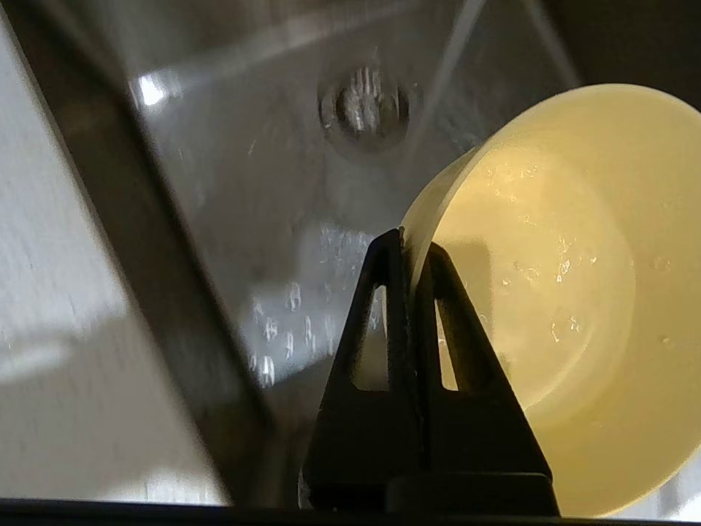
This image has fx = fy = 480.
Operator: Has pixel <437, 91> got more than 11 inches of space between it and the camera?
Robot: yes
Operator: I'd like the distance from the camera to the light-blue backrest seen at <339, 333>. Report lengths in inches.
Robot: light-blue backrest not visible
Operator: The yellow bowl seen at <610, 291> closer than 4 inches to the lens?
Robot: no
